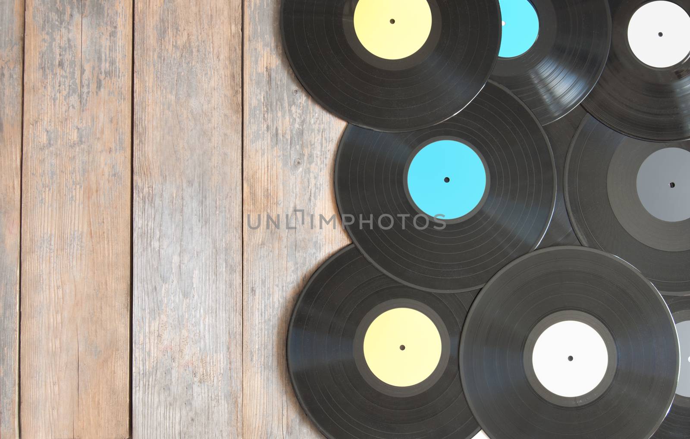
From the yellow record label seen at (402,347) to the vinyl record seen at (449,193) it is 21.2 centimeters.
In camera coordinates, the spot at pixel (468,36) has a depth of 70.9 centimeters.
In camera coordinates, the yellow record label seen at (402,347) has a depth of 69.8 centimeters.
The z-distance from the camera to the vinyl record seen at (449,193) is 70.6 centimeters.
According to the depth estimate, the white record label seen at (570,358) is 71.5 centimeters from the camera.
